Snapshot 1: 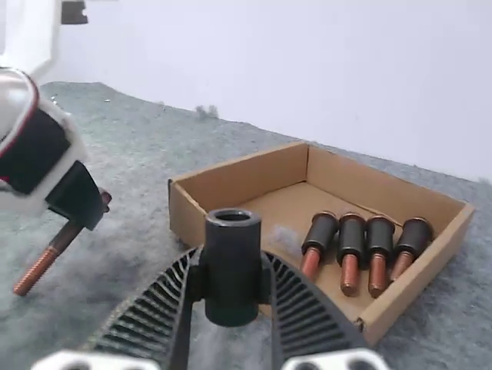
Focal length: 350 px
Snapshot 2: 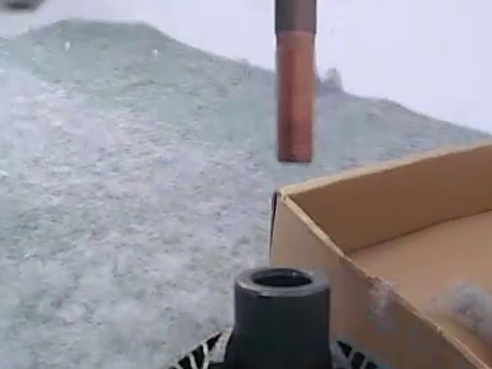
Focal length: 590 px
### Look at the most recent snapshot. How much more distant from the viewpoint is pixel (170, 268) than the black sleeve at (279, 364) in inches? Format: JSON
{"value_in": 6}

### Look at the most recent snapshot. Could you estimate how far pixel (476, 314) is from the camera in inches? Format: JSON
{"value_in": 8}

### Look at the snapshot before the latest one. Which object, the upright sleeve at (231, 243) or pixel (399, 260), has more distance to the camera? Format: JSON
{"value": "pixel (399, 260)"}

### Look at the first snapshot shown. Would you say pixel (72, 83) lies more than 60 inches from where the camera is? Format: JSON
{"value": false}

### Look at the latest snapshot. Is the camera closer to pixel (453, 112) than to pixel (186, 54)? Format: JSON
{"value": true}

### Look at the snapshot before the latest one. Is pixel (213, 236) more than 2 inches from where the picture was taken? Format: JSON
{"value": true}

